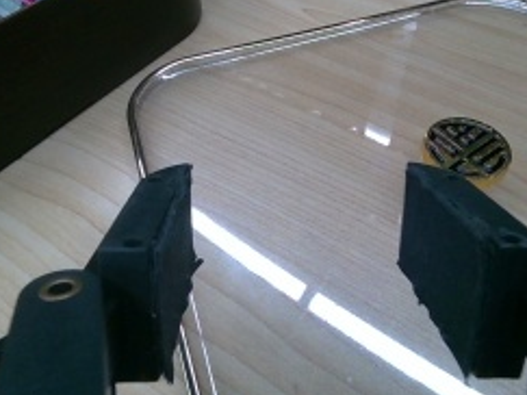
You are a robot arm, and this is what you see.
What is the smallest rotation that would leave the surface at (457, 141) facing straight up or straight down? 1°.
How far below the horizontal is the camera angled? 54°.
